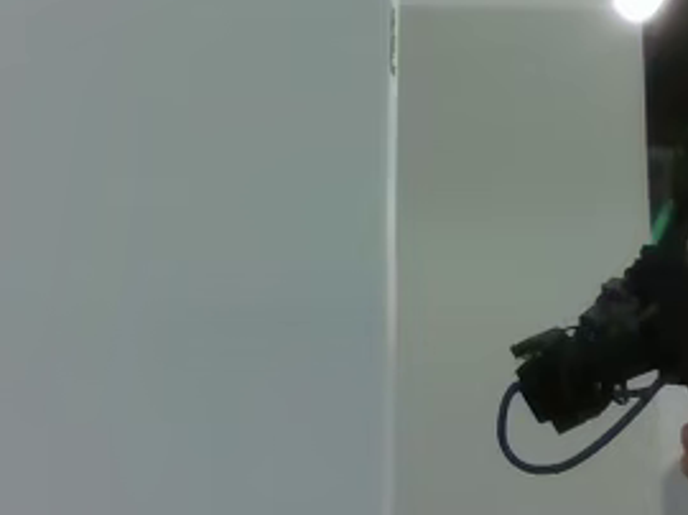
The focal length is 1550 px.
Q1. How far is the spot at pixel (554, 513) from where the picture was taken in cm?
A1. It's about 193.5 centimetres away.

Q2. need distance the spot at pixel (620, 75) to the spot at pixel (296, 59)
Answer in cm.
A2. Straight line: 132.4 centimetres.

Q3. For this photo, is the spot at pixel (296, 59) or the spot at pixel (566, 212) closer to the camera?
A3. The spot at pixel (296, 59) is in front.

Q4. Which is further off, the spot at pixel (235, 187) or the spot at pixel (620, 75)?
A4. The spot at pixel (620, 75) lies farther out.

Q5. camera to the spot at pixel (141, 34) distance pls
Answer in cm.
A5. Roughly 98.0 centimetres from the viewpoint.

